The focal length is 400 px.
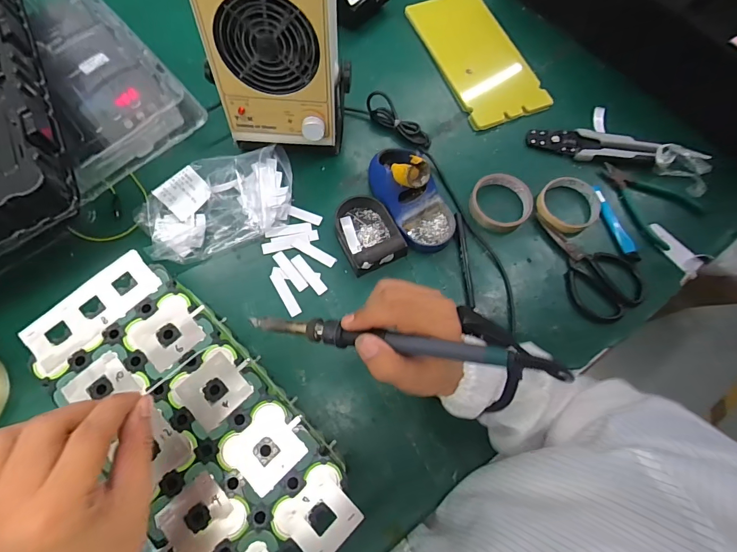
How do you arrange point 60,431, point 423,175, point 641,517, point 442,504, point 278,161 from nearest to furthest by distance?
point 60,431
point 641,517
point 442,504
point 423,175
point 278,161

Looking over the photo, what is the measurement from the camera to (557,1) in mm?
666

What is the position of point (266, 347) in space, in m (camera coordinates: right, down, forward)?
(-0.128, 0.090, 0.501)

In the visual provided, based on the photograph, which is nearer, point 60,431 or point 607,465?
point 60,431

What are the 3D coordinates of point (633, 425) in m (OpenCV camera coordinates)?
(0.211, 0.120, 0.319)

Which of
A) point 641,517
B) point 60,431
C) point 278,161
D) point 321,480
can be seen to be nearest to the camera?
point 60,431

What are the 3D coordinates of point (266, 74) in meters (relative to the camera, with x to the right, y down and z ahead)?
(-0.120, -0.238, 0.471)

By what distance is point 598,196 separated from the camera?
22.22 inches

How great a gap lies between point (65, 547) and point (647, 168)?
29.52 inches

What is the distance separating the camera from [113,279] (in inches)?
15.01

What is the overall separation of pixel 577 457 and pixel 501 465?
0.300 feet

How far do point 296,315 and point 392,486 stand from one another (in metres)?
0.232

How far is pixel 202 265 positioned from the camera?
0.537 metres

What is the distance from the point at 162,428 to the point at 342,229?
31.9 centimetres

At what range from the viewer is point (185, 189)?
1.770ft

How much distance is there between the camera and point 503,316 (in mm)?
522

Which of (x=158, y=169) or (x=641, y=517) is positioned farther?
(x=158, y=169)

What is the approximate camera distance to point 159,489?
32.0 cm

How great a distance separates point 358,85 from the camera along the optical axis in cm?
67.1

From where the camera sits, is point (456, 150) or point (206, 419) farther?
point (456, 150)

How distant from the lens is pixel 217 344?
36.4 cm

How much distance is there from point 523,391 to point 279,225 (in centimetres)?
36.8

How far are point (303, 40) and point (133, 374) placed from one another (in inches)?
14.82
